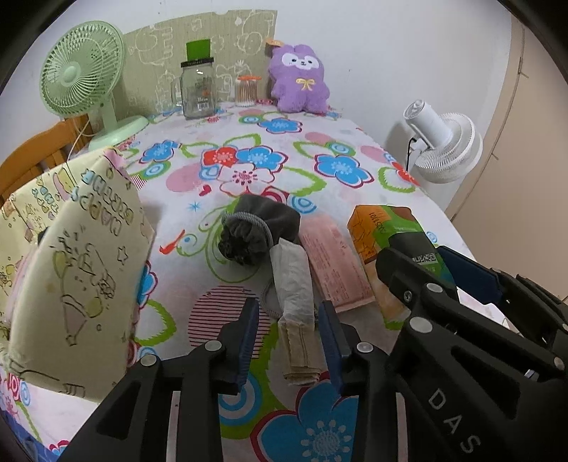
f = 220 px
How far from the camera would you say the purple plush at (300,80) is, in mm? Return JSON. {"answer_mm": 377}
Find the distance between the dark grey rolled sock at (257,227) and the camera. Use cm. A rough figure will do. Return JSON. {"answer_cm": 15}
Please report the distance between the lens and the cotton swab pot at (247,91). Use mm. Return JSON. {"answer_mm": 413}
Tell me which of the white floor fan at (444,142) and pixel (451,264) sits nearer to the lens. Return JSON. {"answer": "pixel (451,264)"}
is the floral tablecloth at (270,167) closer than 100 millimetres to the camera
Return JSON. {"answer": false}
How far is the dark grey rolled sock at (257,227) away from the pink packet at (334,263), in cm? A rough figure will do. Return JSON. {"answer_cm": 6}
